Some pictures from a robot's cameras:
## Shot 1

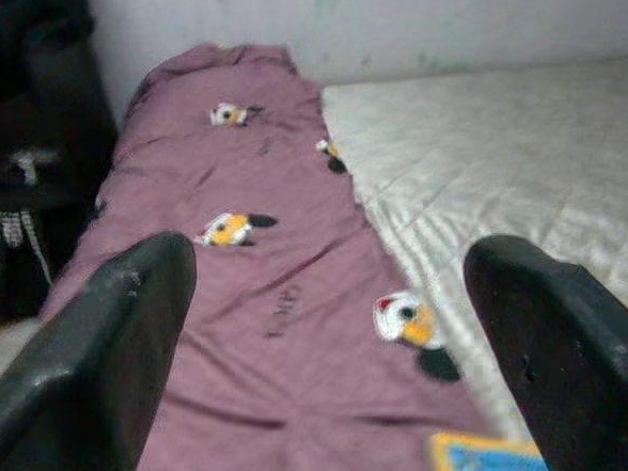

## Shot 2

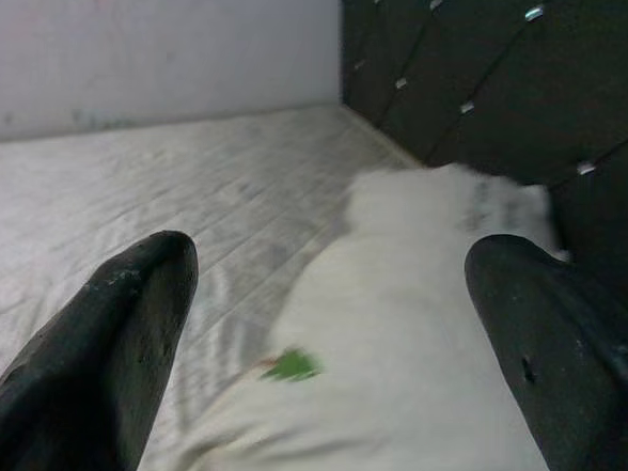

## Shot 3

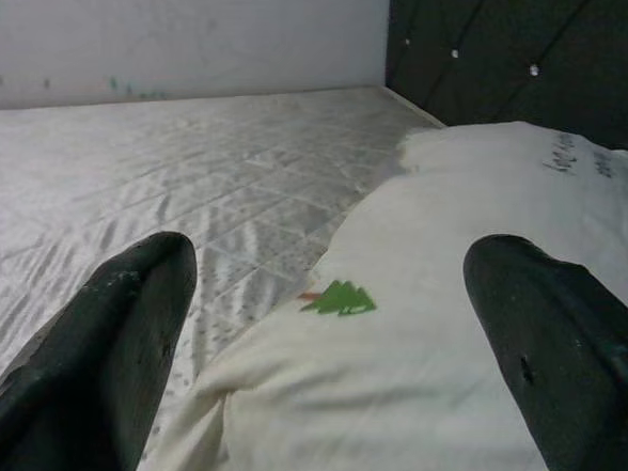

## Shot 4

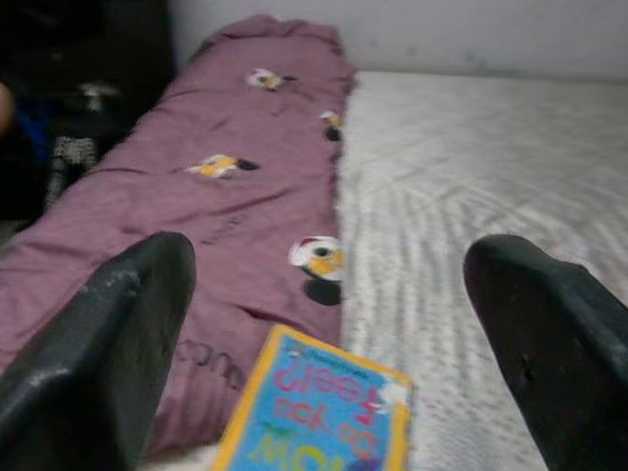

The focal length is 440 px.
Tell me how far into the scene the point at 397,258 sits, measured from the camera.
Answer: 64.4 cm
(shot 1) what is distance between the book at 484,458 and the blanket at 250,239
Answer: 42.2 cm
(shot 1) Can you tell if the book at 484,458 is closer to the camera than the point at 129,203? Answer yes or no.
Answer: yes
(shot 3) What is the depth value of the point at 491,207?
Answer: 34.5 cm
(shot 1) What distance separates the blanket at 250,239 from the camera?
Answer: 66.6 cm
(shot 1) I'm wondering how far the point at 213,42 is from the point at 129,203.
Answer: 67.0 cm
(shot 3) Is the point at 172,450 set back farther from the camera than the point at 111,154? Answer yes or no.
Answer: no
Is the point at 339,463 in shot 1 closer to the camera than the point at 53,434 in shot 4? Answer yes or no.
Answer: no
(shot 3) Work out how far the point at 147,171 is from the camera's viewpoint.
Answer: 83.4 cm
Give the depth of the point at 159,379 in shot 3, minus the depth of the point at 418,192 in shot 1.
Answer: -71.1 cm
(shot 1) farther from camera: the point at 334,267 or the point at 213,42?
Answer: the point at 213,42
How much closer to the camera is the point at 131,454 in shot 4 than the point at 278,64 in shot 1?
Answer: 111.4 cm
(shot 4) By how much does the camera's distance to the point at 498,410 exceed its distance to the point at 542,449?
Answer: 37.6 cm
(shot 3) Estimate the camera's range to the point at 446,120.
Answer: 103.5 cm
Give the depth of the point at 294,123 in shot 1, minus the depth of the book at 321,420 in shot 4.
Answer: 59.0 cm
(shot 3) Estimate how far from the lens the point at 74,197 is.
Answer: 74.3 cm
